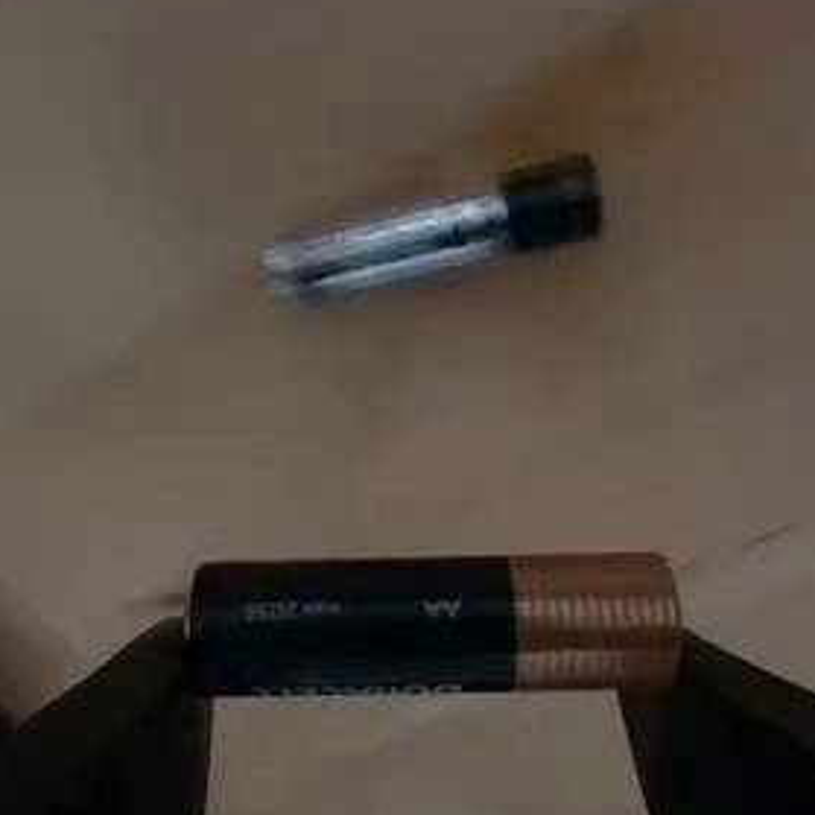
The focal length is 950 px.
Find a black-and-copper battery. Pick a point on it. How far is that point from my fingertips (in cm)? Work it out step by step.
Where the fingertips would meet: at (416, 662), depth ~ 11.0 cm
Black-and-copper battery: at (430, 626), depth ~ 9.0 cm
Forward = object depth - fingertip depth = 9.0 - 11.0 = -2.0 cm
Right of the fingertips ~ 0.0 cm
Down from the fingertips ~ -0.7 cm
Straight-line distance = sqrt(forward**2 + right**2 + down**2) = sqrt((-2.0)**2 + 0.0**2 + (-0.7)**2) = 2.1 cm
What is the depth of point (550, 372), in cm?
14.0
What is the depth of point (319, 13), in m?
0.115
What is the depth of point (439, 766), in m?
0.193
